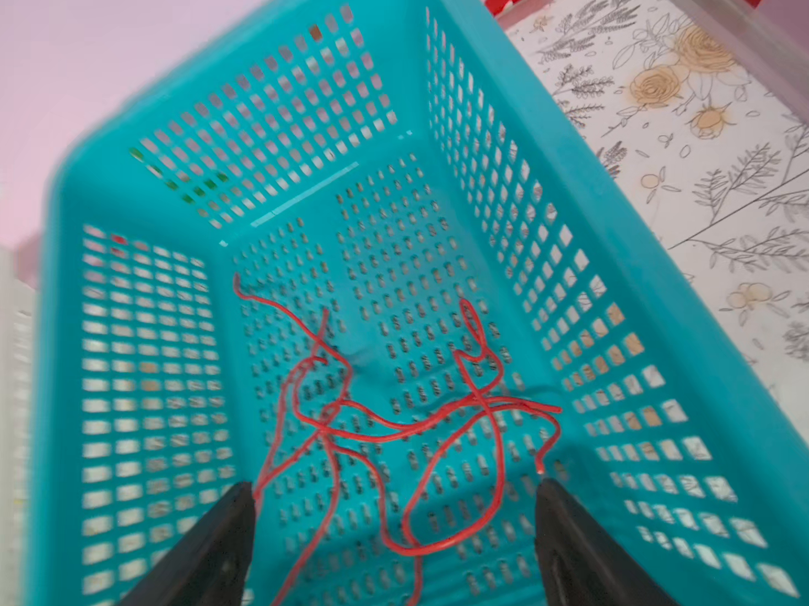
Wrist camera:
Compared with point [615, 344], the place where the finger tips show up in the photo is lower.
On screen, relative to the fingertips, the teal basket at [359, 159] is higher.
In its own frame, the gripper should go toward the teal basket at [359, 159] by 24 mm left and 45 mm up.
